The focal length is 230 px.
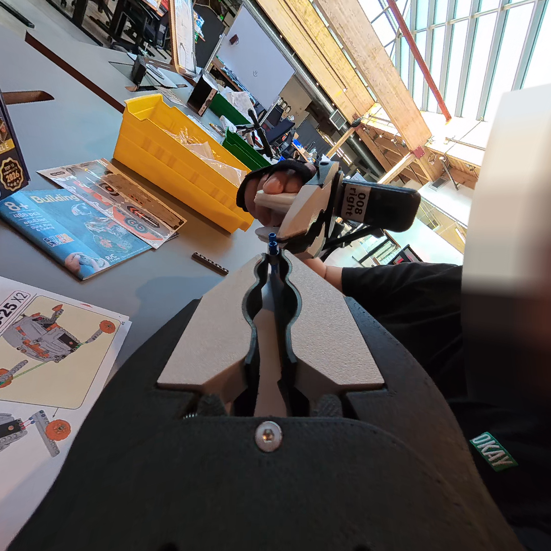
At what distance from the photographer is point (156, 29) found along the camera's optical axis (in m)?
3.211

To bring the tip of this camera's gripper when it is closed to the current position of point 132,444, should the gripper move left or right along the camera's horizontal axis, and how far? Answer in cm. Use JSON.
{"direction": "left", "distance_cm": 3.2}

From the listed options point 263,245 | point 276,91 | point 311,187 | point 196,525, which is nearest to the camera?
point 196,525

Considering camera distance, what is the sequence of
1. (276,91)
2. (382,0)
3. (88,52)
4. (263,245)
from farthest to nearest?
(382,0), (276,91), (88,52), (263,245)

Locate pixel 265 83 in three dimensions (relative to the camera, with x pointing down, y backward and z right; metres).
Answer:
(-2.668, -3.215, -0.146)

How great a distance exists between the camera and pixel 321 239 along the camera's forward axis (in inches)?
9.37

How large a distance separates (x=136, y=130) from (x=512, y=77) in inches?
268.16

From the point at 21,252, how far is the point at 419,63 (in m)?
7.012

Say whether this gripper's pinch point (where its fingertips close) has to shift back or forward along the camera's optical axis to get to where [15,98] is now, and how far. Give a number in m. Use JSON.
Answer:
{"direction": "forward", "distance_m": 0.217}

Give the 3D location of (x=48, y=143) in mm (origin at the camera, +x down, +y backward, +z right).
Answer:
(-196, -343, -336)

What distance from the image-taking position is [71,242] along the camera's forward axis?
0.865 feet

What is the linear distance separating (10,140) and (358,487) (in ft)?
1.193

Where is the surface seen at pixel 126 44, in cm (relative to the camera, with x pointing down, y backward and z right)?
(-354.7, -355.6, -229.8)

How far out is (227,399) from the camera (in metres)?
0.072

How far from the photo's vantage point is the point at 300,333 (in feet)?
0.262

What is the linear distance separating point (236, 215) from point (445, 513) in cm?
52.3

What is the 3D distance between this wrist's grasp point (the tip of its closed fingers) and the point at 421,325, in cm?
34.0

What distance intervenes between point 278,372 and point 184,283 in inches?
7.93

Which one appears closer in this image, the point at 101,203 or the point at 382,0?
the point at 101,203

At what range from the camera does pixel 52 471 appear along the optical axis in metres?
0.151

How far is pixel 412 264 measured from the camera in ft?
1.437

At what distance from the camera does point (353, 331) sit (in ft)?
0.263

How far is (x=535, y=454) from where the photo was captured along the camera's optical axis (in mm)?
252

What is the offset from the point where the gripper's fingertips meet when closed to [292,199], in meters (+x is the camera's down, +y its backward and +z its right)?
(-0.047, -0.034, 0.014)

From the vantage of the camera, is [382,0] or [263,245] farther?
[382,0]

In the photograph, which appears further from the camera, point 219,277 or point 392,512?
point 219,277

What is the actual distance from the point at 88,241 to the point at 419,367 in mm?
350
